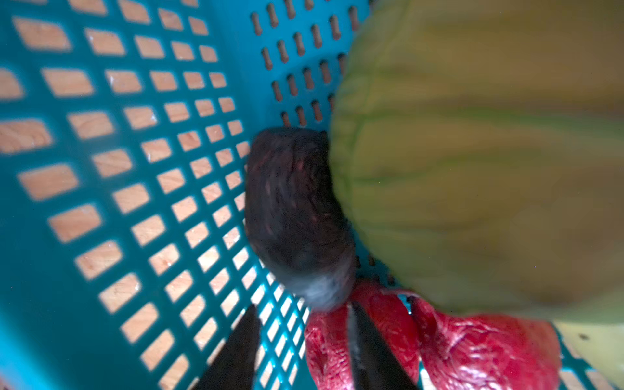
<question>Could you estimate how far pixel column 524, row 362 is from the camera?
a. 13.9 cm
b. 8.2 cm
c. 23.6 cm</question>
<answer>b.</answer>
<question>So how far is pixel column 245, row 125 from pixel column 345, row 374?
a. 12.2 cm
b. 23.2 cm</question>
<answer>a.</answer>
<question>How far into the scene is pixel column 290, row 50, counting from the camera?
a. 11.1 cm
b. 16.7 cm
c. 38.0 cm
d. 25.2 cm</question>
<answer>a.</answer>
